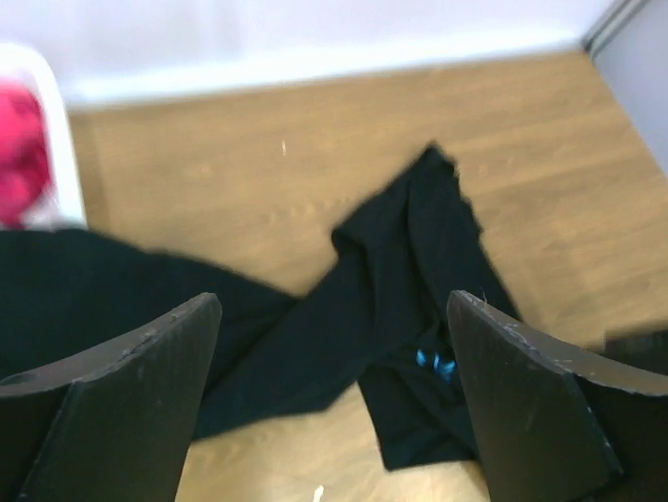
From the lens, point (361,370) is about 39.7 centimeters away.
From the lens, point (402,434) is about 38.9 centimeters away.
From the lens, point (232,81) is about 51.3 centimeters away.
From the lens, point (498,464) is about 10.4 centimeters away.
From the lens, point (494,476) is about 10.7 centimeters away.
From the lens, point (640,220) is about 54.8 centimeters away.
